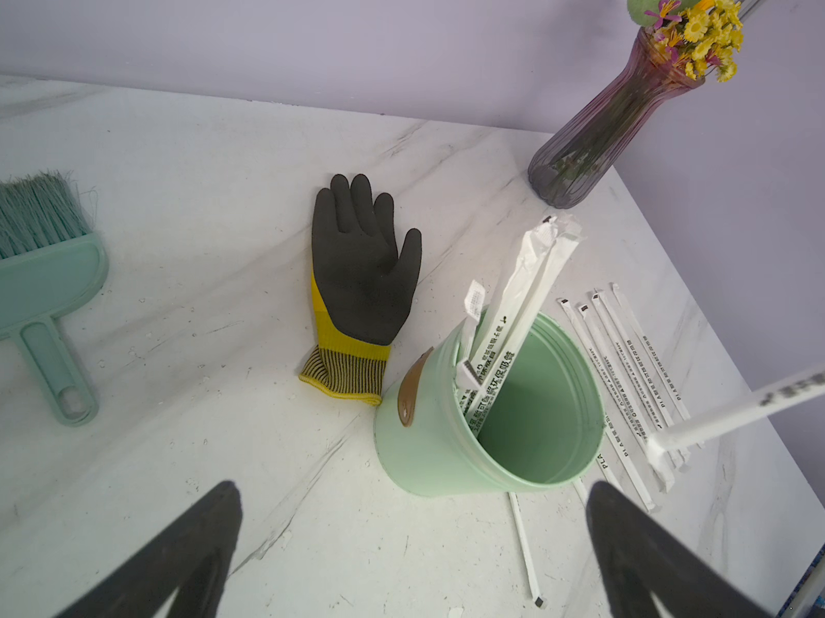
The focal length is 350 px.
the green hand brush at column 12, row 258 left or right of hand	left
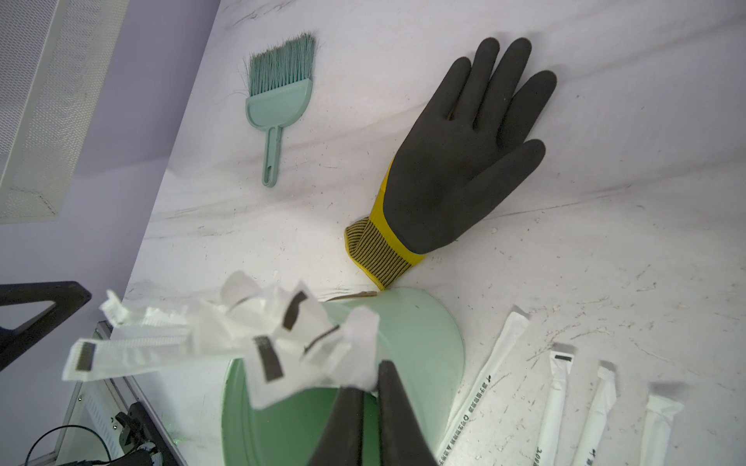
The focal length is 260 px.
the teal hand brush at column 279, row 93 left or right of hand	left
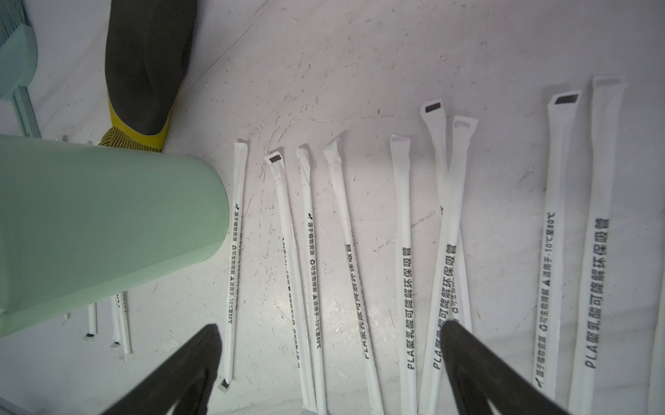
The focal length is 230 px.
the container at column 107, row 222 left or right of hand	left
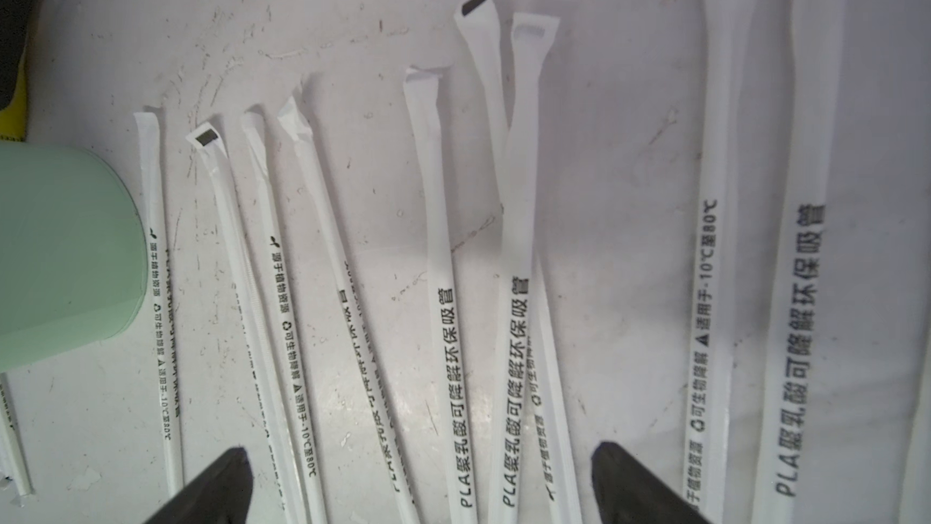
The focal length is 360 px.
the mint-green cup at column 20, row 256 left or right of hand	left
